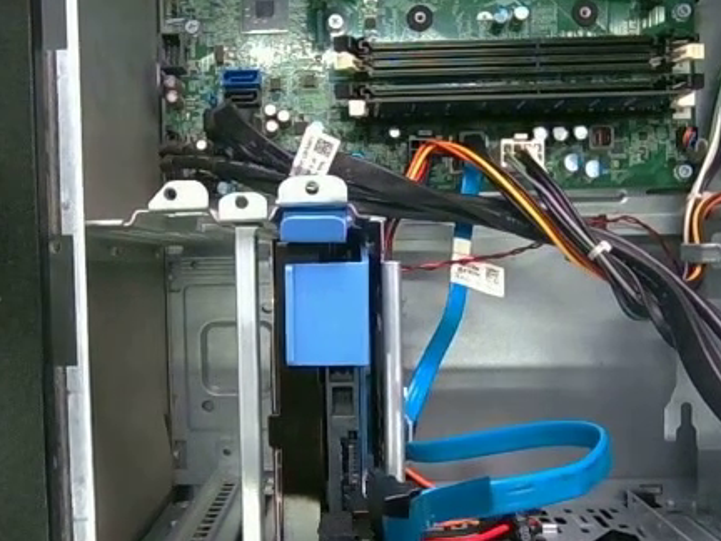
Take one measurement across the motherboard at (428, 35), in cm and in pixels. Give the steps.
Actual size ≈ 24.1 cm
Edges: (161, 35), (693, 35)
Size in the image = 693 - 161 = 532 px
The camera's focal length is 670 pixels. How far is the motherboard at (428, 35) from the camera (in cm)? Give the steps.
Depth = focal length * actual size / size in the image = 670 * 24.1 / 532 = 30.4 cm
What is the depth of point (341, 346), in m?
0.169
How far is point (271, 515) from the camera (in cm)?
17.7
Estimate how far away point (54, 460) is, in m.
0.160
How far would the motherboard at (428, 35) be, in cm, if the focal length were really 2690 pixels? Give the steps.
Depth = focal length * actual size / size in the image = 2690 * 24.1 / 532 = 121.9 cm
